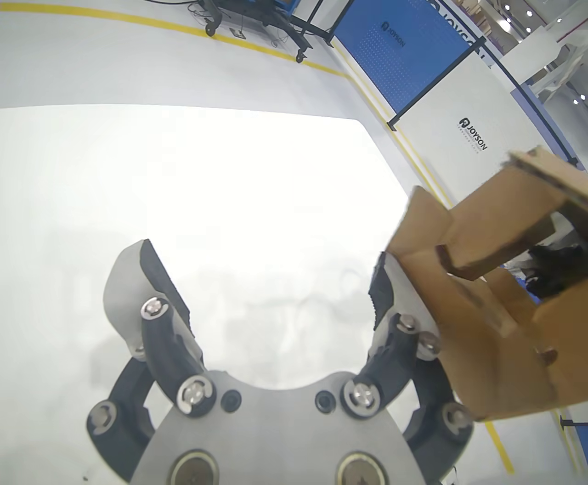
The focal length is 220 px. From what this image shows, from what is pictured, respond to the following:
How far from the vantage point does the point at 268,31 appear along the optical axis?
6.840ft

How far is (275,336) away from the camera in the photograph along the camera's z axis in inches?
10.37

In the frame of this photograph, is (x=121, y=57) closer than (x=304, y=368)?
No

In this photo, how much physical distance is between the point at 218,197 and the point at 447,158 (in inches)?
124.01

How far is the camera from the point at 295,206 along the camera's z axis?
36.5cm

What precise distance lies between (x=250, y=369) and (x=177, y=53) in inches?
71.04

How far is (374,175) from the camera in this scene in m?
0.57

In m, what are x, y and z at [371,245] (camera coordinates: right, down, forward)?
(0.182, -0.002, 0.445)

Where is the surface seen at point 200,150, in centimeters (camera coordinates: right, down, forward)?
(-11.3, -13.2, 30.3)

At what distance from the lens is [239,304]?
25.5cm

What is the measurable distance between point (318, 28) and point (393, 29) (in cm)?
94.7

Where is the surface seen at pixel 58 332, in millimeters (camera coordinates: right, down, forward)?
(-179, 69, 163)

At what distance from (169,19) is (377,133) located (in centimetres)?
213.4

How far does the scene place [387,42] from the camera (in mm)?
2480

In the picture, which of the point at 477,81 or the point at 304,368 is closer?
the point at 304,368

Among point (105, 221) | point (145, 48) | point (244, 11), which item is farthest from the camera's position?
point (244, 11)

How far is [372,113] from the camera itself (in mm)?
2613

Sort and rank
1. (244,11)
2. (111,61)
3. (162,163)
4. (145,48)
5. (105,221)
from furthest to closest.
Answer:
1. (244,11)
2. (145,48)
3. (111,61)
4. (162,163)
5. (105,221)

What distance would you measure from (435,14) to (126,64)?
3.07m

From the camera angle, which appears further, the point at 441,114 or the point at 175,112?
the point at 441,114

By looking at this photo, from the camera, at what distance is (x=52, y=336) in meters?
0.16

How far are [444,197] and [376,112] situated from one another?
1.35 m

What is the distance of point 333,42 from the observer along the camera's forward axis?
9.523ft
